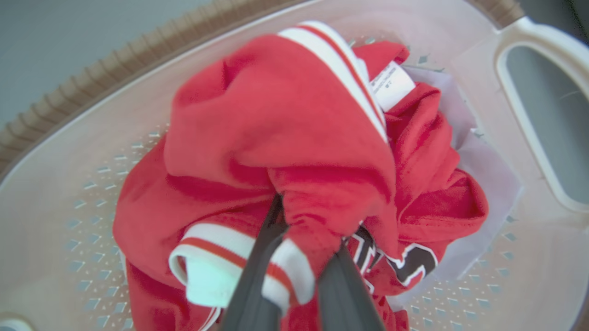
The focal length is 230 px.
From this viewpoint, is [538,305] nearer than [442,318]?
Yes

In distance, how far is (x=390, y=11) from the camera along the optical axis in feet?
0.40

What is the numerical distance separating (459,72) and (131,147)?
8.05 inches

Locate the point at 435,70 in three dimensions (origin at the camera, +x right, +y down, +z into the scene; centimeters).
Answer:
(9.0, -6.8, 14.1)

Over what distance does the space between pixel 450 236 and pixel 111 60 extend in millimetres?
196

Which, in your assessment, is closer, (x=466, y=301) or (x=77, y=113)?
(x=77, y=113)

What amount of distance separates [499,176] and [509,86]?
57mm

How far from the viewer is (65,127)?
10.0 centimetres

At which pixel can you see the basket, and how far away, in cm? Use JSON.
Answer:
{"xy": [92, 78], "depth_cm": 9.5}

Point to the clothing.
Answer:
(285,138)

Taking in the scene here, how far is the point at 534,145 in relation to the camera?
0.383ft

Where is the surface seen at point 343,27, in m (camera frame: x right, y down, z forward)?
(0.029, -0.088, 0.131)

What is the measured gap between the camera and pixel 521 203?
0.13 m

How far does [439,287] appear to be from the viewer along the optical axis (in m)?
0.17

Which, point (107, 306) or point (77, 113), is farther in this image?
point (107, 306)

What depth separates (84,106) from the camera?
100mm

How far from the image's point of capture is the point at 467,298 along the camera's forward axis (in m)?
0.15

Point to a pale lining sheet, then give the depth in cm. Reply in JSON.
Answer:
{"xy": [483, 174], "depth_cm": 14.7}

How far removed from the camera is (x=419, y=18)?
0.12 meters
